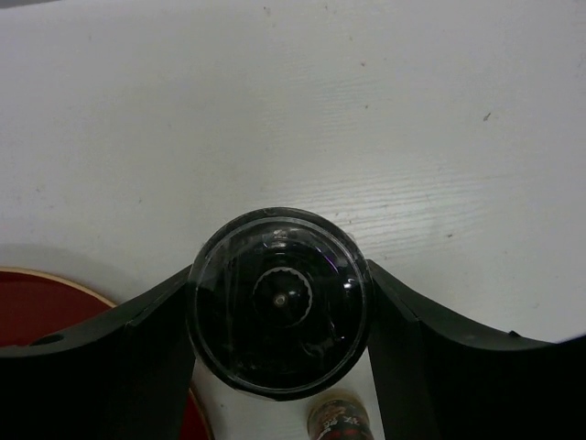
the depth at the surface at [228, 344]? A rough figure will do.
11 cm
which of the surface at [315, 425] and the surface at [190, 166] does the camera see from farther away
the surface at [190, 166]
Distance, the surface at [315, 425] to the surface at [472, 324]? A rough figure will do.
17 cm
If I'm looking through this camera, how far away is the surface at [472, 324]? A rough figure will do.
8 cm
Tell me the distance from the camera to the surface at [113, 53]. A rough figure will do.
26 cm
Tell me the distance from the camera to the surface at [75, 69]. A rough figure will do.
26 cm
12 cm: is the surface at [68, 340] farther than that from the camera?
nope
